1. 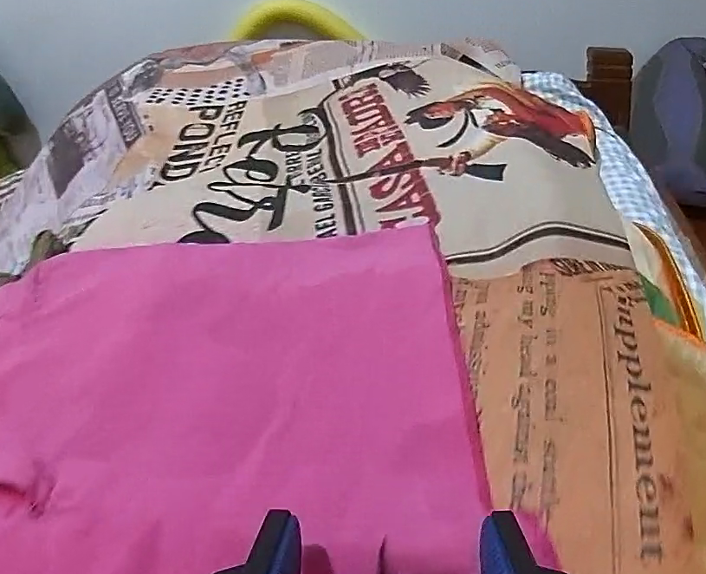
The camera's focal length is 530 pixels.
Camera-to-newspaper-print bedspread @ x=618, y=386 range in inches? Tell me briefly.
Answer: 8.3 inches or so.
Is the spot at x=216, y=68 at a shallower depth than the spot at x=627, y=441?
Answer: No.
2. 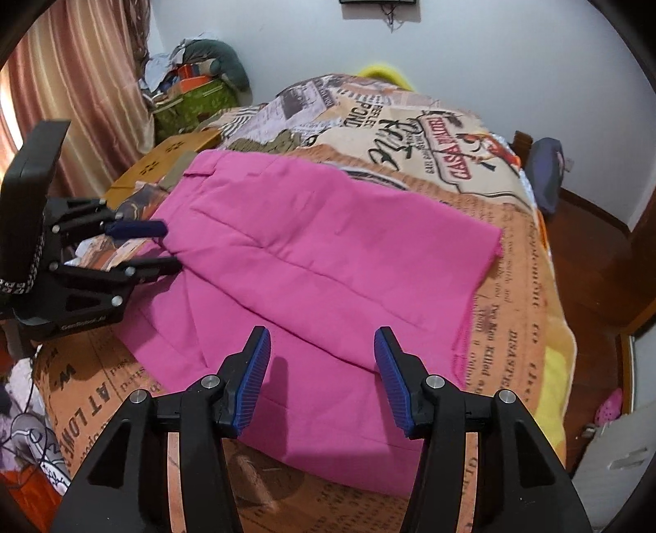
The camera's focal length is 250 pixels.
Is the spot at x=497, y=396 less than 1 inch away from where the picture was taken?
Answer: No.
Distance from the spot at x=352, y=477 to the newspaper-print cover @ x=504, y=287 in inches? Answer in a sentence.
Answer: It comes to 9.0 inches.
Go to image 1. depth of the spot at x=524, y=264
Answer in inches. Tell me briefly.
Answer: 10.6 inches, roughly.
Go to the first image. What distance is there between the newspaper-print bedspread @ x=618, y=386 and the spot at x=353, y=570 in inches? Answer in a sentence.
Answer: The distance is about 5.5 inches.
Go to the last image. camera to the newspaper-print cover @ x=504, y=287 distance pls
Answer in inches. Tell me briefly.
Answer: 8.4 inches.
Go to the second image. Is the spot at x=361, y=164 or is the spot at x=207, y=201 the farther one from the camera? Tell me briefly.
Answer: Probably the spot at x=361, y=164.
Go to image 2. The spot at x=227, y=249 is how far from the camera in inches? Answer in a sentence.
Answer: It's 7.3 inches away.
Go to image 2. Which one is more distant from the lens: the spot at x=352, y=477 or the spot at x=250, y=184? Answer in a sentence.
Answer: The spot at x=250, y=184 is farther.
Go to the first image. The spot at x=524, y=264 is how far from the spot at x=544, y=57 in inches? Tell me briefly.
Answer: approx 51.4 inches
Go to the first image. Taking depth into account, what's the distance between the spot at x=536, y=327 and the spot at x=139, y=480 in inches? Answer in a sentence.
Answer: I'd say 7.2 inches.
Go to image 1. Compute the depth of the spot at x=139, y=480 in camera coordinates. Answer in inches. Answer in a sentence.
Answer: I'd say 7.2 inches.
